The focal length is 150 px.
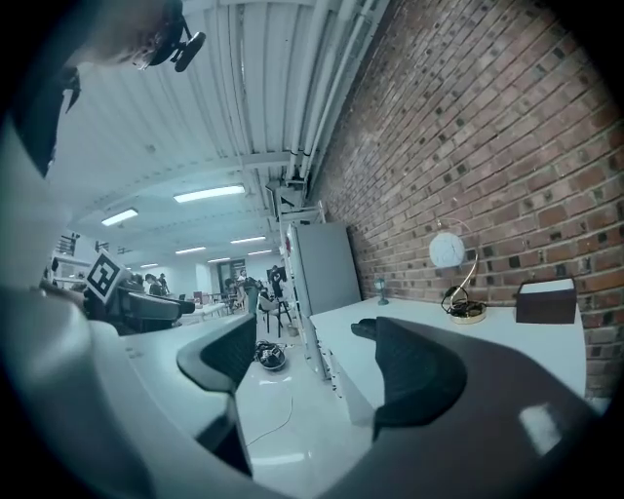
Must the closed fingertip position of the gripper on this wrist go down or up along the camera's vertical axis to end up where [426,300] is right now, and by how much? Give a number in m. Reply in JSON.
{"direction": "down", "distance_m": 0.269}

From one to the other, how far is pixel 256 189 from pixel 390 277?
2901 mm

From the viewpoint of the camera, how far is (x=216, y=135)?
1.46 metres

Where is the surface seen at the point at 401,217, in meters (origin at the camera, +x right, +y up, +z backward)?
(0.533, 0.168, -0.836)

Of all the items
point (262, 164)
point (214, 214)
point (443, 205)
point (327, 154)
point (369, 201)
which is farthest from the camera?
point (214, 214)

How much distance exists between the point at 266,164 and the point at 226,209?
6.678 feet

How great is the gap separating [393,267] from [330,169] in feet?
4.63

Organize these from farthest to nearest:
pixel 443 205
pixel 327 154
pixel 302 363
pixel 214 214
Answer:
1. pixel 214 214
2. pixel 327 154
3. pixel 302 363
4. pixel 443 205

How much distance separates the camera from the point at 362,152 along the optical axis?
1.07 m

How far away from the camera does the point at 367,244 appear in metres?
1.25

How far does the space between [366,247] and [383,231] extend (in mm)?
279

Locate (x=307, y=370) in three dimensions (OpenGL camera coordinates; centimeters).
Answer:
(-8.7, -137.4, -131.6)

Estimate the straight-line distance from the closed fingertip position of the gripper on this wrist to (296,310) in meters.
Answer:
1.77

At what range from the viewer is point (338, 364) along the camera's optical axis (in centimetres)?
40.7

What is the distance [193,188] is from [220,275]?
7.853 ft

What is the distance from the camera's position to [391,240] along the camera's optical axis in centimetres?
95.0

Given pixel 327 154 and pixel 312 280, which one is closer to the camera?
pixel 312 280

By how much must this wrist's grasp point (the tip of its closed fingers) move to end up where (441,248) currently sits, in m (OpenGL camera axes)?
(0.447, 0.042, -0.318)

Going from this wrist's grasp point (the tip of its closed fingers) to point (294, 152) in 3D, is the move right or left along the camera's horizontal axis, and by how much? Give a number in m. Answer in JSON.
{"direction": "left", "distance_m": 0.249}

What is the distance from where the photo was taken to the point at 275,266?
3832mm

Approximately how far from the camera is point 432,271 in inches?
26.00

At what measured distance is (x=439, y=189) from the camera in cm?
55.6

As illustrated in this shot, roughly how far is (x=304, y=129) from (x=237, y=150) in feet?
3.15

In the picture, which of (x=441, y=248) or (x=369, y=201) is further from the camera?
(x=369, y=201)

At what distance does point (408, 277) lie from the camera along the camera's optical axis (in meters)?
0.84

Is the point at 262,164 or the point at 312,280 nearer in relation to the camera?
the point at 312,280

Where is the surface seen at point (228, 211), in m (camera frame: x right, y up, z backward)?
(-2.270, 0.860, -3.478)
